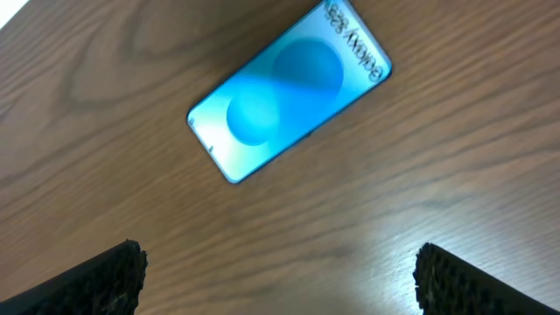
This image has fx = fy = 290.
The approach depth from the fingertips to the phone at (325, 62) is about 14.6 cm.
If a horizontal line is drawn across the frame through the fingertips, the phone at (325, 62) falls above it.
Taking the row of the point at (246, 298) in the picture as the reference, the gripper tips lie above it.
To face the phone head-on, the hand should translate 3.2 cm right and 4.3 cm up.
